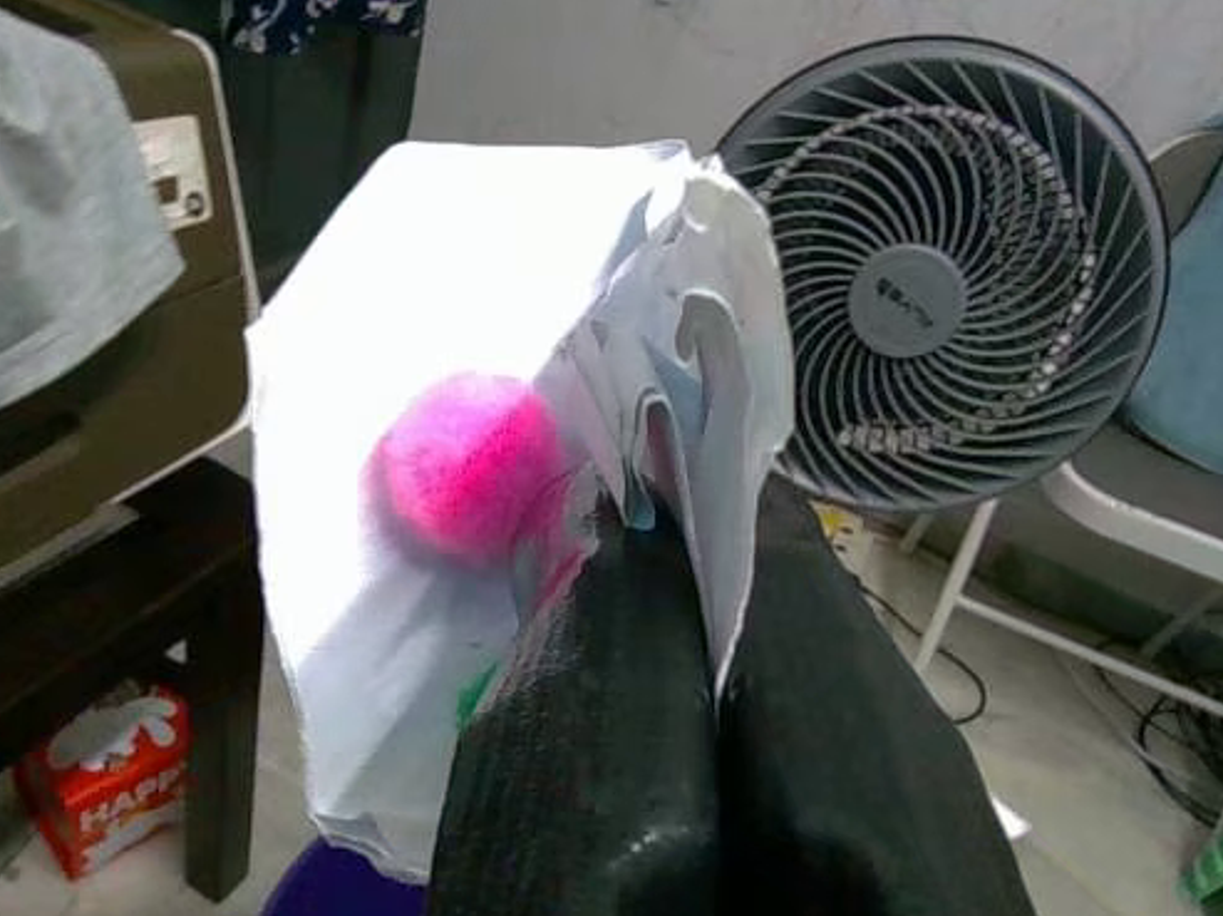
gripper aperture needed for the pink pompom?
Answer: Approx. 2 centimetres
